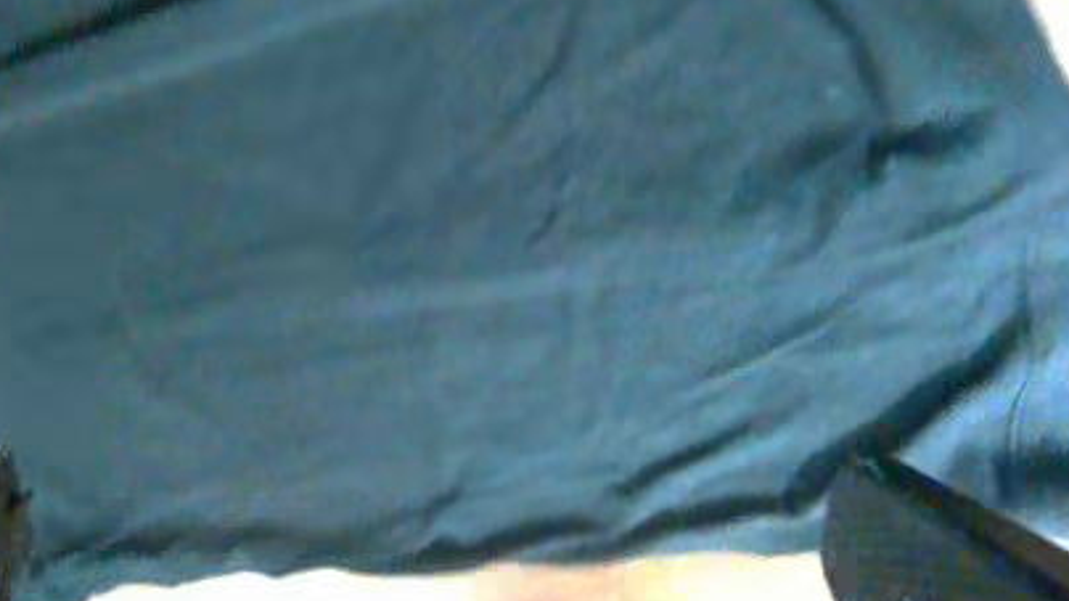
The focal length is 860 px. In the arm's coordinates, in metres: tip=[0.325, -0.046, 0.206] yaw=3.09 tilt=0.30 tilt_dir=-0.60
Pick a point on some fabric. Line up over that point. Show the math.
Fabric: pixel (342, 115)
Spot straight below the gripper: (590, 114)
Offset right in the picture ≈ -0.092 m
Offset up in the picture ≈ -0.006 m
Picture right, in the arm's axes = (cos(yaw), sin(yaw)) = (cos(3.09), sin(3.09)) = (-0.999, 0.052)
Picture up, in the arm's axes = (-sin(yaw), cos(yaw)) = (-0.052, -0.999)
Move = offset right * picture right + offset up * picture up = -0.092 * (-0.999, 0.052) + (-0.006) * (-0.052, -0.999) = (0.092, 0.001) m
Target = tip + move = (0.325, -0.046) + (0.092, 0.001) = (0.417, -0.045) m
Length of the move = sqrt(0.092^2 + 0.001^2) = 0.092 m
Already lined up (within 0.02 m)? 0.092 >= 0.02, so no
